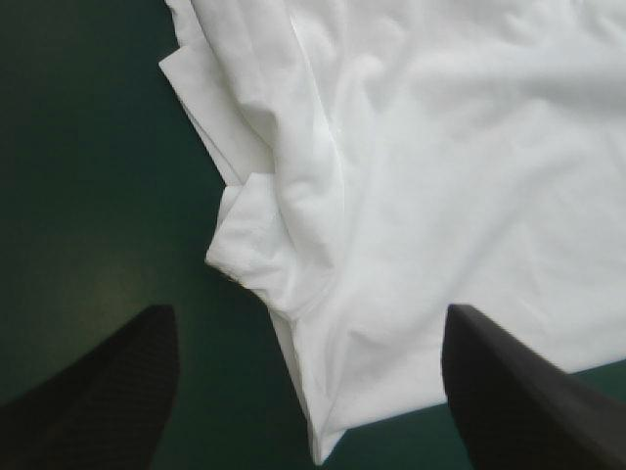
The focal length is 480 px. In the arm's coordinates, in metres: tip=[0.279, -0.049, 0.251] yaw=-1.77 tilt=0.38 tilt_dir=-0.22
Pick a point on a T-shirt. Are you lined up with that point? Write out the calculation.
T-shirt: pixel (440, 137)
Spot straight below the gripper: (310, 270)
Offset right in the image ≈ 0.081 m
Offset up in the image ≈ 0.077 m
Image right, in the arm's axes = (cos(yaw), sin(yaw)) = (cos(-1.77), sin(-1.77)) = (-0.198, -0.980)
Image up, in the arm's axes = (-sin(yaw), cos(yaw)) = (0.980, -0.198)
Move = offset right × image right + offset up × image up = 0.081 × (-0.198, -0.980) + 0.077 × (0.980, -0.198) = (0.059, -0.095) m
New position = tip + move = (0.279, -0.049) + (0.059, -0.095) = (0.338, -0.144) m
Length of the move = √(0.059² + (-0.095)²) = 0.112 m
Lined up (within 0.02 m)? 0.112 ≥ 0.02, so no
